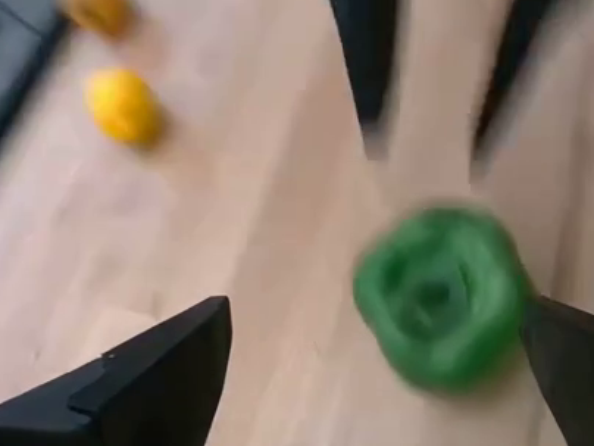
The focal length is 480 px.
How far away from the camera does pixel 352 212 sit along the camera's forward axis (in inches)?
11.96

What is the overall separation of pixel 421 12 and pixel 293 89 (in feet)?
0.367

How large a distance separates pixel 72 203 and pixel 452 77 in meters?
0.316

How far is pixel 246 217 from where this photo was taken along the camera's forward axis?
334 millimetres

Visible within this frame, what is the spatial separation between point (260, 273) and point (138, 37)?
0.998ft

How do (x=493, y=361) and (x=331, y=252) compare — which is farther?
(x=331, y=252)

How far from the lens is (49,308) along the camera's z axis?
1.209ft

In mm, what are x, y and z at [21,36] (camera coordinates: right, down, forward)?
(-1377, -934, 2524)

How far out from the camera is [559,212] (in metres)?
0.253

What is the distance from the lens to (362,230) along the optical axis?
0.968ft

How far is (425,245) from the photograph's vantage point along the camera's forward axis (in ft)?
0.643

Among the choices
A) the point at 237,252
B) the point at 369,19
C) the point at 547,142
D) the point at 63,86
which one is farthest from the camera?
the point at 63,86

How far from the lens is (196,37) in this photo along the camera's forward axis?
44.9cm

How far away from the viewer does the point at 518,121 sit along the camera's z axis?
0.286 m

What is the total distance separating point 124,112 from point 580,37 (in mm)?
325

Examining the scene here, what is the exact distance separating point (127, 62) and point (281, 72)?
0.175 metres

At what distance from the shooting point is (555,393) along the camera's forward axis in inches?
3.60

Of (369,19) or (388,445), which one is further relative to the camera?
(388,445)

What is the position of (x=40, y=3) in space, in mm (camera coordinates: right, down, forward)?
(-1319, -1130, 2599)

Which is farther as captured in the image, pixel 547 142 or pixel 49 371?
pixel 49 371

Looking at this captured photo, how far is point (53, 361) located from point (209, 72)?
0.257m

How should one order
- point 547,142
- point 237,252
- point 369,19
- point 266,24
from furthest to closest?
point 266,24 > point 237,252 > point 547,142 > point 369,19

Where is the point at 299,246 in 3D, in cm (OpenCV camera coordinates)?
(0.2, 1.5, 30.7)
